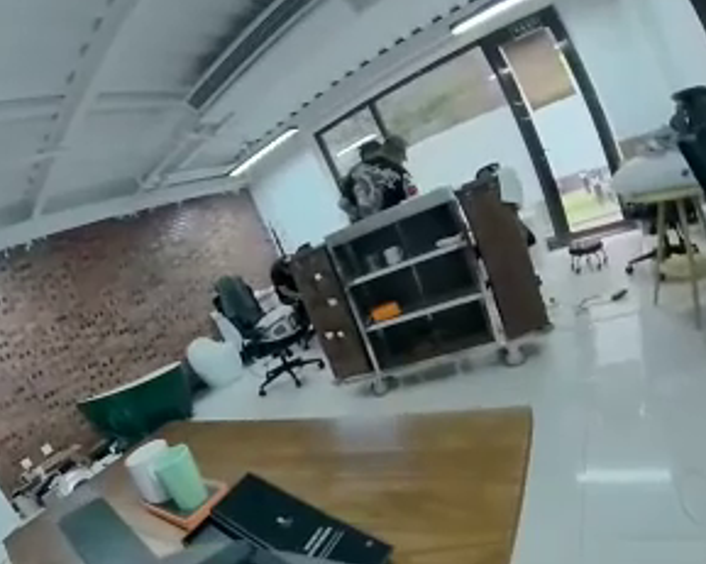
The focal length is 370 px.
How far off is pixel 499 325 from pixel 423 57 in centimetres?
332.2

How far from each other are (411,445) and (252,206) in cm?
562.4

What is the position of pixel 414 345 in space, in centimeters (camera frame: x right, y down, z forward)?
(39.9, 39.8, 240.0)

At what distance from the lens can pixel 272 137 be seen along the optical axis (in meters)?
4.783

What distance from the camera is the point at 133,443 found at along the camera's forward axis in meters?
2.742

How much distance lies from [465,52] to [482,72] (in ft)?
0.907

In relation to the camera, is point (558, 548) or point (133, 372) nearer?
point (558, 548)

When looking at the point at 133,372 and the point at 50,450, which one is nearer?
the point at 50,450

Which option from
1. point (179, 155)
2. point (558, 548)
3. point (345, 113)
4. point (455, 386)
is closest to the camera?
point (558, 548)

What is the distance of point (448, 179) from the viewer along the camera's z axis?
438.4cm

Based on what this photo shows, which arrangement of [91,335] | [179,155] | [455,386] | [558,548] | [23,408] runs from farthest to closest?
[179,155] > [91,335] > [23,408] > [455,386] > [558,548]

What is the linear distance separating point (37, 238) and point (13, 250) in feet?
0.957

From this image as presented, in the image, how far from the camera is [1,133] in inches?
74.06

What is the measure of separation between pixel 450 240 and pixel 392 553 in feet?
6.236

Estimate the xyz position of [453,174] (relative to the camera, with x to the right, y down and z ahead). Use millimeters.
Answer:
(1144, -1221, 4348)

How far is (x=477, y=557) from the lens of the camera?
0.895ft

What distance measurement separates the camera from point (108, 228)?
3.619 meters

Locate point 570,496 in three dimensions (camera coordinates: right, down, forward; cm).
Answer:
(75.2, 64.7, 105.0)

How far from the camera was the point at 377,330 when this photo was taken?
2.433 meters

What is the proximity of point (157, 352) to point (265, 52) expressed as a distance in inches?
123.88

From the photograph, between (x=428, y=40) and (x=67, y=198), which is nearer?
(x=67, y=198)

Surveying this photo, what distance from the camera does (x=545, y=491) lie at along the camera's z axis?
110.6cm

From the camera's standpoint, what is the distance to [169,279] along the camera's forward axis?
4.096 meters
